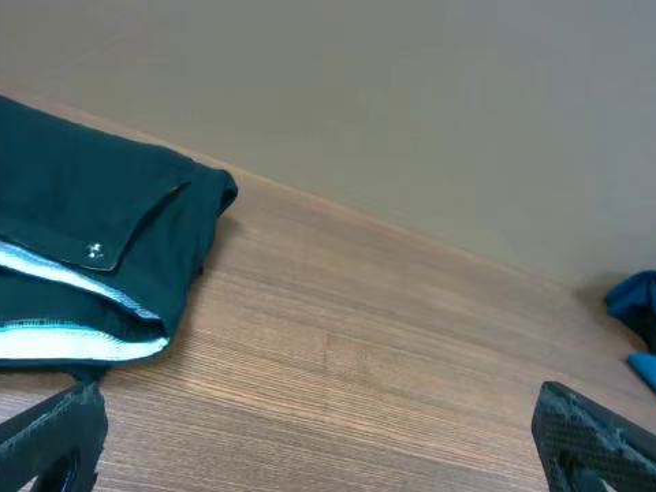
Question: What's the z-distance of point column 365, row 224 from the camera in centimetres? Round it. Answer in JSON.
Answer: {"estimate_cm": 61}

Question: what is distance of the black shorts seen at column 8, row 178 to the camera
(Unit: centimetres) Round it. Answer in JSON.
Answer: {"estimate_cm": 32}

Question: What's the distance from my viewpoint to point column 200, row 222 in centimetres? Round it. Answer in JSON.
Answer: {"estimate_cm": 39}

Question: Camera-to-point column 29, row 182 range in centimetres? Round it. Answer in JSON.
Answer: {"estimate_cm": 33}

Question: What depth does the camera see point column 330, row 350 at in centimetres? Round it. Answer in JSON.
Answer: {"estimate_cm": 37}

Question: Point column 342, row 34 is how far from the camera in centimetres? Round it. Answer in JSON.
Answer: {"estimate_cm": 52}

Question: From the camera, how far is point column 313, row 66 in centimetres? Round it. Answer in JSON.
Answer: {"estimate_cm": 54}

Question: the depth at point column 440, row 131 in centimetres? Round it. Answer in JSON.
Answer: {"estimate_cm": 58}

